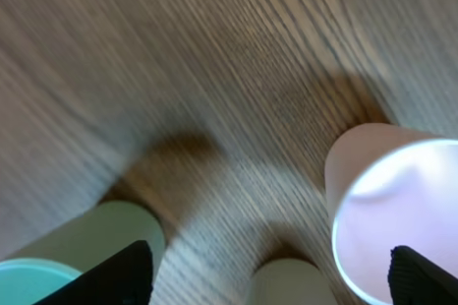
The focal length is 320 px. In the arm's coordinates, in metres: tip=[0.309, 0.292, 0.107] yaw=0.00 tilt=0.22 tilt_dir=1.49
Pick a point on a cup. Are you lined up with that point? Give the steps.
Cup: pixel (426, 192)
Where the gripper would land: (269, 156)
Gap right in the picture ≈ 0.090 m
Gap up in the picture ≈ -0.014 m
Picture right, in the arm's axes = (cos(yaw), sin(yaw)) = (cos(0.00), sin(0.00)) = (1.000, 0.000)
Picture up, in the arm's axes = (-sin(yaw), cos(yaw)) = (0.000, 1.000)
Move = gap right * picture right + gap up * picture up = 0.090 * (1.000, 0.000) + (-0.014) * (0.000, 1.000) = (0.090, -0.014) m
New position = tip + move = (0.309, 0.292) + (0.090, -0.014) = (0.399, 0.278) m
Distance to move = sqrt(0.090^2 + (-0.014)^2) = 0.091 m
Lined up (within 0.02 m)? 0.091 >= 0.02, so no
